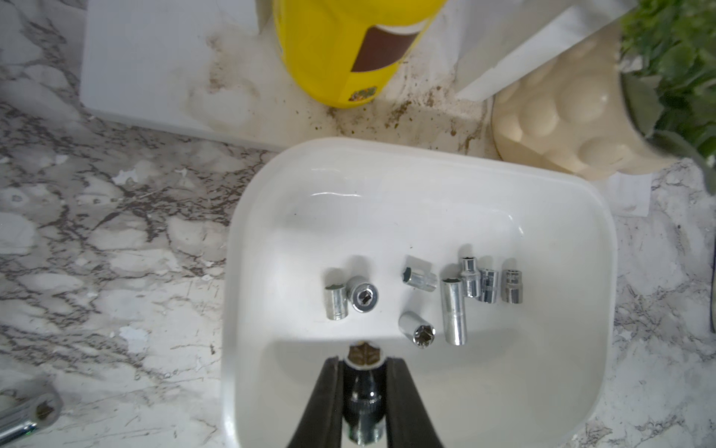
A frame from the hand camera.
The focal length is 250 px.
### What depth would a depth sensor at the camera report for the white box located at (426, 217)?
I'd estimate 20.0cm.

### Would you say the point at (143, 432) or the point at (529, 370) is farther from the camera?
Looks like the point at (529, 370).

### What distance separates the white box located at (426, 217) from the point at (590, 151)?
Around 10.5cm.

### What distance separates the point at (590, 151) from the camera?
Estimated at 14.9cm.

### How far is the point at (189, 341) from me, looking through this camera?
Roughly 15.9cm from the viewpoint.

